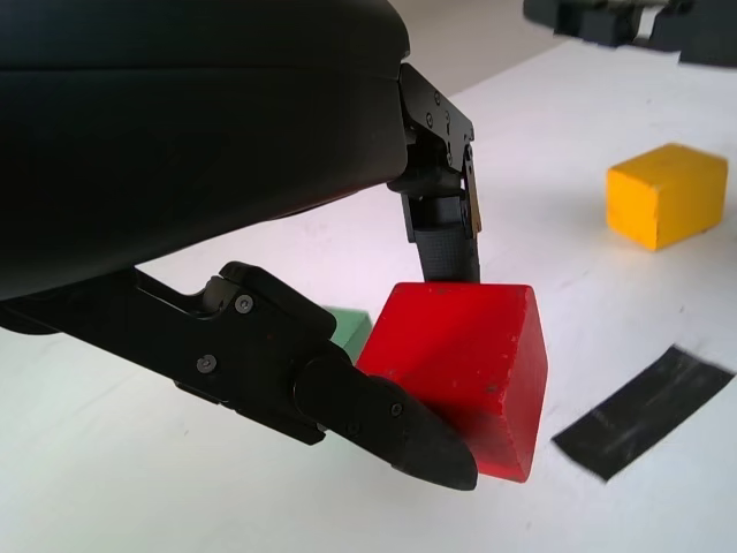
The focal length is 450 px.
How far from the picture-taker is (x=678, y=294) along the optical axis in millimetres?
257

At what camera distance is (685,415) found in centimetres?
20.2

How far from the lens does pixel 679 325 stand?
0.24 meters

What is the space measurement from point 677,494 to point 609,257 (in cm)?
15.6

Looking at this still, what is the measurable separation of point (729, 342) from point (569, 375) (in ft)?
0.26

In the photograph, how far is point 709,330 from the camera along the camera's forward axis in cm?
23.4

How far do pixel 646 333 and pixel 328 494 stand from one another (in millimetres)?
187

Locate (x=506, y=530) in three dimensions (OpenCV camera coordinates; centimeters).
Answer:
(5.8, 10.8, 18.7)

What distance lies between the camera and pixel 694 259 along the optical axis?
27.5 centimetres

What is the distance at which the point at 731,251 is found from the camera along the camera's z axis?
0.895 ft

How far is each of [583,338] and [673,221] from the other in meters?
0.11

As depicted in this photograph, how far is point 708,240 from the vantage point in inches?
11.26

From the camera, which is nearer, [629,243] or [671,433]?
[671,433]

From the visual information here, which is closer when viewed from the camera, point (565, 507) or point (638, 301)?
point (565, 507)

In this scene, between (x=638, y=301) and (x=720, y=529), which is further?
(x=638, y=301)

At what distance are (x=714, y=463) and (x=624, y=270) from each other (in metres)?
0.13

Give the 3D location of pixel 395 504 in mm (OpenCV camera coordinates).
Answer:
(13, 108, 209)

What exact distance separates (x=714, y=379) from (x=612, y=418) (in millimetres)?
54

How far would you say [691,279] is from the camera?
0.26 metres

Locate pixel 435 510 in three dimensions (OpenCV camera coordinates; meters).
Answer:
(0.031, 0.107, 0.202)

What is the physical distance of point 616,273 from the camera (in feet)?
0.92
